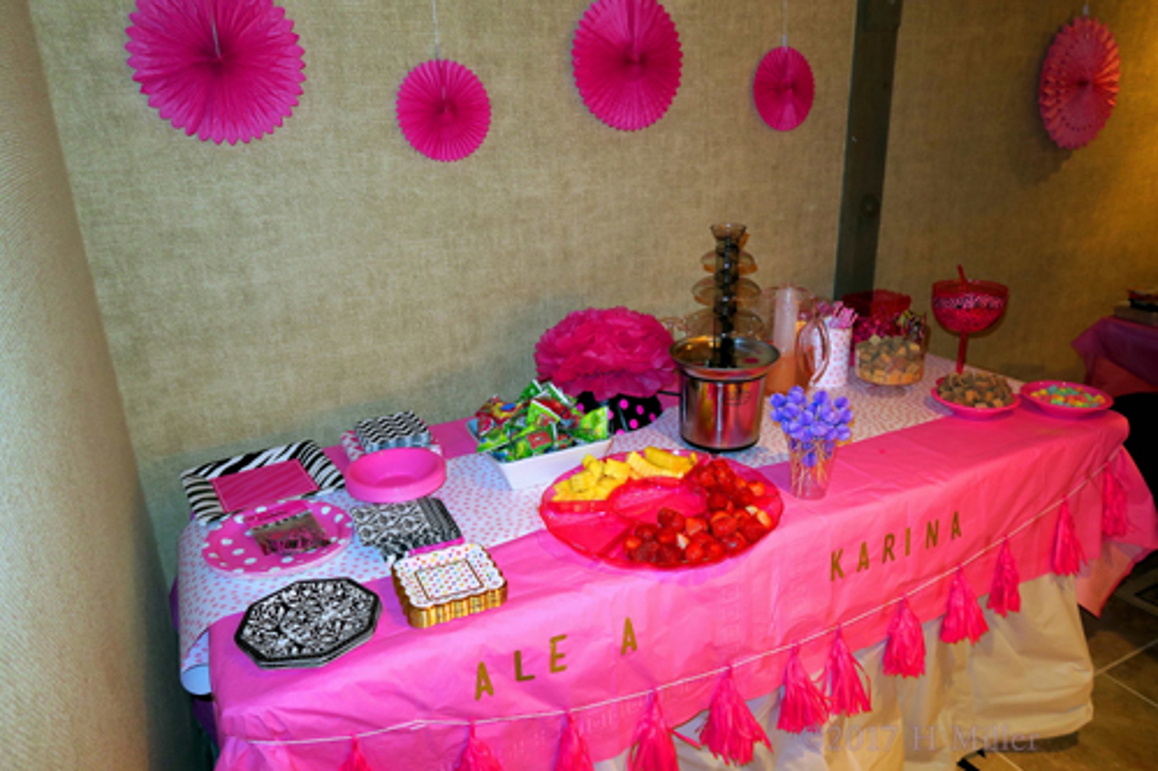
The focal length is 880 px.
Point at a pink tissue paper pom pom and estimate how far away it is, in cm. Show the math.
Location: (607, 353)
Opposite edges: (536, 353), (670, 355)
Size in pixels = √((670 - 536)² + (355 - 353)²) = 134 px
Physical size ≈ 27.3 cm
Distance from the camera = focal length × physical size / size in pixels = 880 × 27.3 / 134 = 179.3 cm
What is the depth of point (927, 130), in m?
2.453
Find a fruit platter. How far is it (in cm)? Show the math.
Location: (661, 510)
Opposite edges: (540, 510), (781, 508)
Size in pixels = √((781 - 540)² + (510 - 508)²) = 241 px
Physical size ≈ 40.9 cm
Distance from the camera = focal length × physical size / size in pixels = 880 × 40.9 / 241 = 149.3 cm
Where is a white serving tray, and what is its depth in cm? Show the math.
Location: (543, 464)
Opposite edges: (487, 459), (605, 454)
Size in pixels = √((605 - 487)² + (459 - 454)²) = 118 px
Physical size ≈ 21.6 cm
Distance from the camera = focal length × physical size / size in pixels = 880 × 21.6 / 118 = 161.1 cm
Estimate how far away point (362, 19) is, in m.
1.687
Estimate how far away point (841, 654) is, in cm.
153.1
